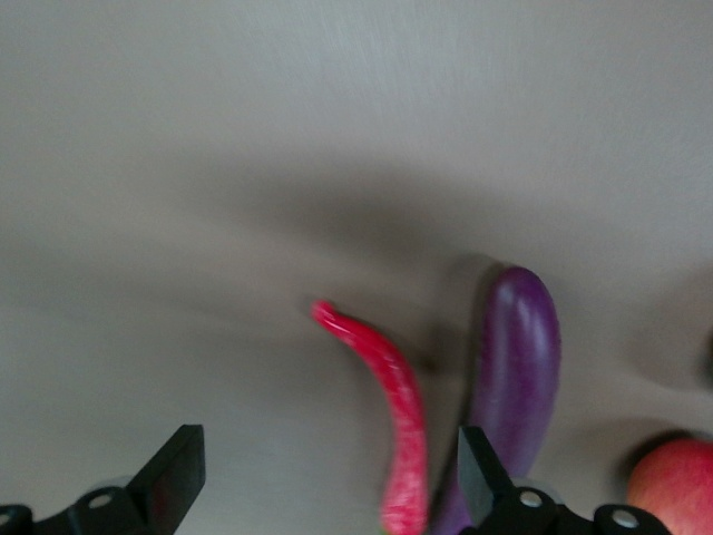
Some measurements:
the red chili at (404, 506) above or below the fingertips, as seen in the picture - Below
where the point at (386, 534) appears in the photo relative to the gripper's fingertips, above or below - Below
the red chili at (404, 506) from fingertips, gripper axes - Right by 3.7 cm / down by 8.8 cm / forward by 8.8 cm
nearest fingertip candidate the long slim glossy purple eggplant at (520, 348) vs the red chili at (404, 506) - The long slim glossy purple eggplant
